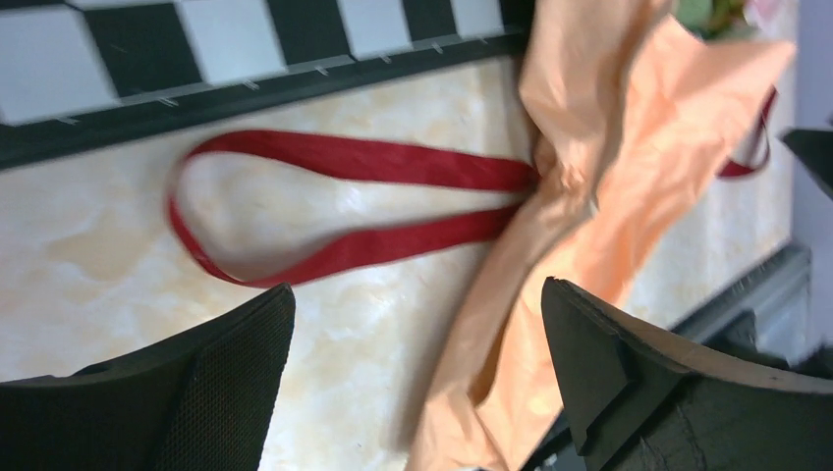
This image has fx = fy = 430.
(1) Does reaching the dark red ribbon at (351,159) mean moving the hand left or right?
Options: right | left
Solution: left
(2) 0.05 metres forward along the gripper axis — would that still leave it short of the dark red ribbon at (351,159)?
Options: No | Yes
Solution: Yes
